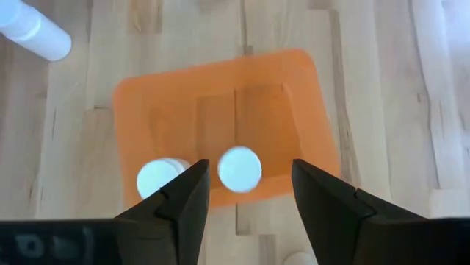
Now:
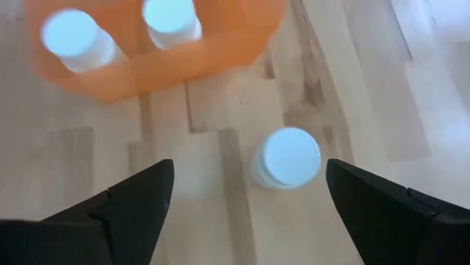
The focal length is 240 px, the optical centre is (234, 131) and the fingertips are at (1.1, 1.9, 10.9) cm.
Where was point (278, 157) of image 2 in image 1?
out of view
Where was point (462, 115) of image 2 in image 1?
out of view
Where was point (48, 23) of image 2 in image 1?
[141, 173]
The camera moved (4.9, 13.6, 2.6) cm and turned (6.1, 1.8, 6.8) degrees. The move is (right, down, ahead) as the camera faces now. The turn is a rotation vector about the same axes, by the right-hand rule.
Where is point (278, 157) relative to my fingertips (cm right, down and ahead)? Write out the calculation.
Same point in image 1: out of view, so can't triangulate
Depth by eye ≈ 14.5 cm
Right of the camera = (x - centre x) × depth / focal length = (278 - 234) × 14.5 / 240 = 2.7 cm
Down from the camera = (y - centre y) × depth / focal length = (157 - 131) × 14.5 / 240 = 1.6 cm
From the fingertips = (right, down, depth) - fingertips = (2.7, 1.6, 14.5) - (1.1, 1.9, 10.9) = (1.6, -0.3, 3.6) cm
Would closing now pinch that exact spot? no
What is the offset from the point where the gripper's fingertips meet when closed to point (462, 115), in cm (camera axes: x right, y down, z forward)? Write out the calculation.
Same point in image 1: out of view, so can't triangulate
Depth by eye ≈ 23.0 cm
Right of the camera ≈ 22.2 cm
Down from the camera ≈ -1.5 cm
From the fingertips = (right, down, depth) - fingertips = (22.2, -1.5, 23.0) - (1.1, 1.9, 10.9) = (21.1, -3.4, 12.1) cm
Would closing now pinch that exact spot? no
